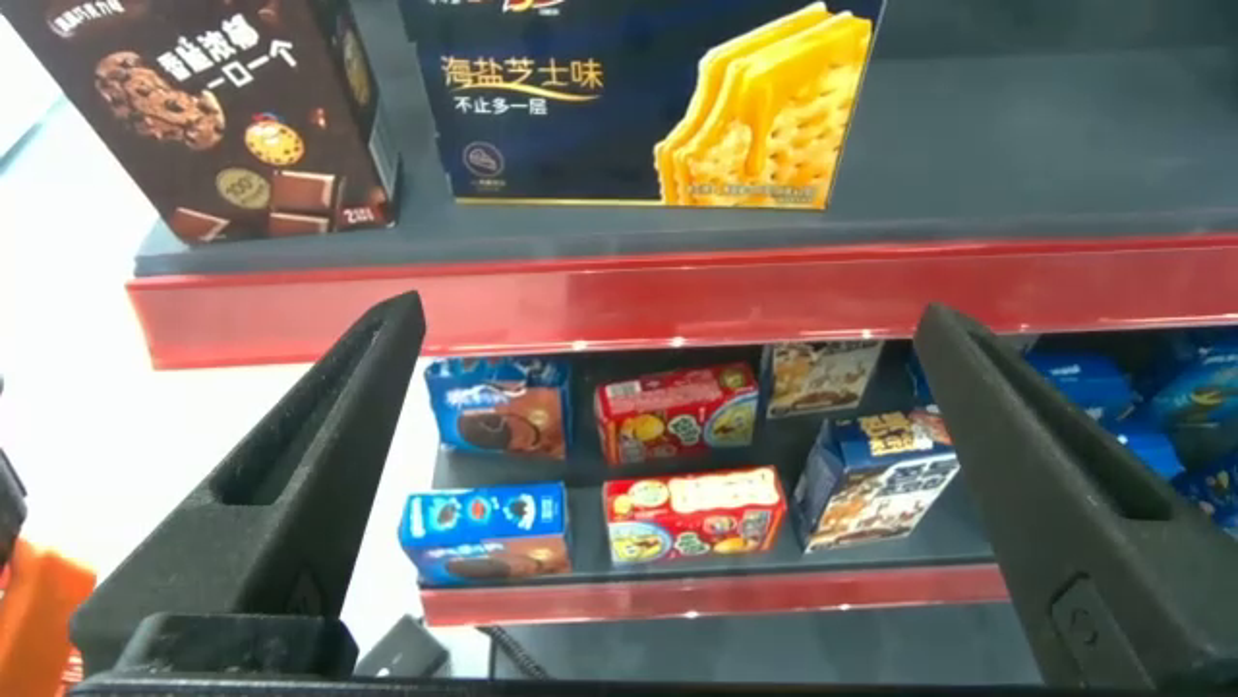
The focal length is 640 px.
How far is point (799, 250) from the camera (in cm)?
26.8
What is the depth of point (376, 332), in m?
0.11
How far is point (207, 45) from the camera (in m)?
0.21
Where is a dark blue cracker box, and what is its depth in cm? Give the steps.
Location: (484, 535)
Endpoints: (401, 541), (567, 529)
Size in the image = √((567 - 401)² + (541 - 529)²) = 166 px
True size ≈ 13.7 cm
Depth = focal length × true size / size in the image = 640 × 13.7 / 166 = 52.8 cm
